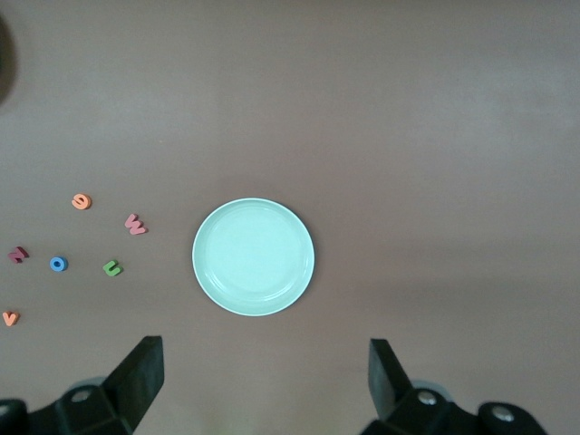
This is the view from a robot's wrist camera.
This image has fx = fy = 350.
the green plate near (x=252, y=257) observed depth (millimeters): 591
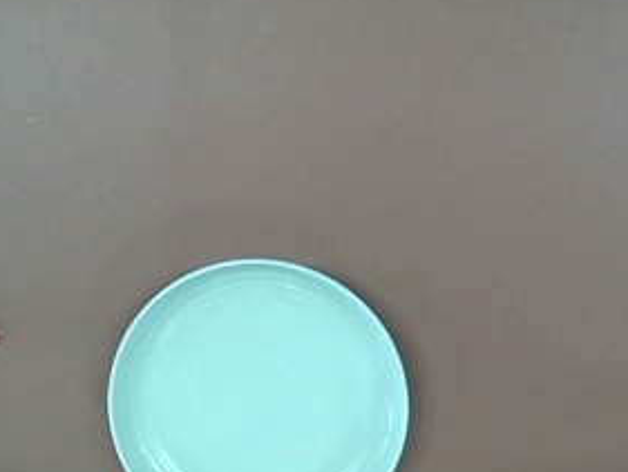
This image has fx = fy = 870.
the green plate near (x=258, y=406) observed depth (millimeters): 585
